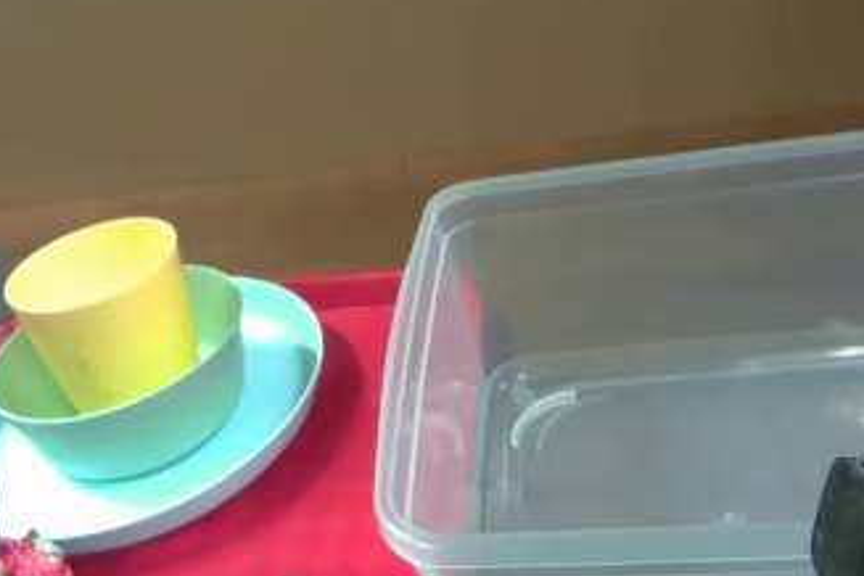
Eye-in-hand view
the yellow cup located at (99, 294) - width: 0.064 m
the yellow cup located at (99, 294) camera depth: 0.355 m
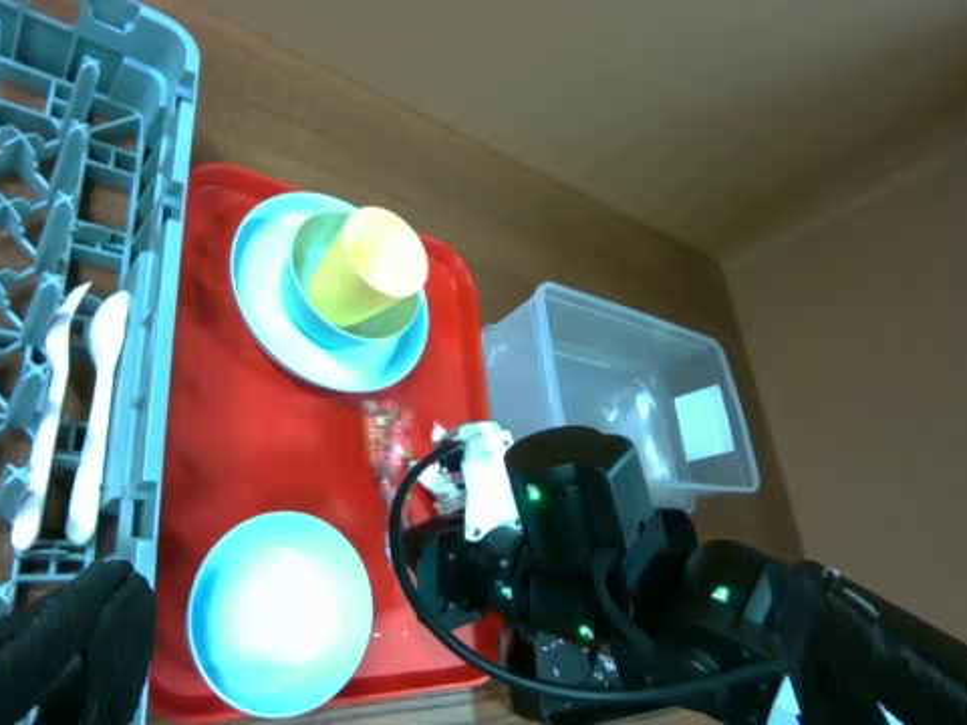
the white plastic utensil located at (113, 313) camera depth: 0.402 m
